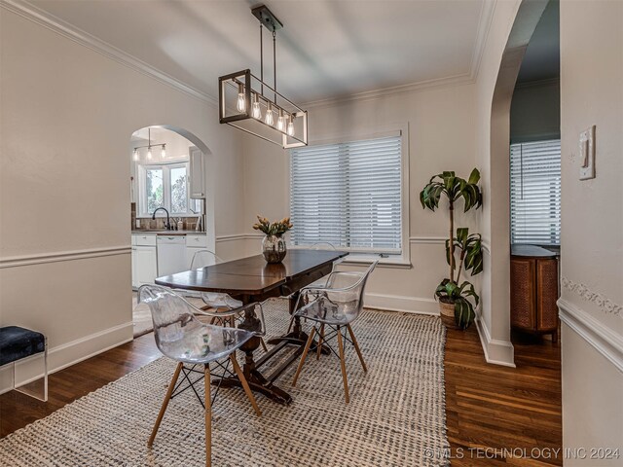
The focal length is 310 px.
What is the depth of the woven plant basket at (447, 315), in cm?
322.5
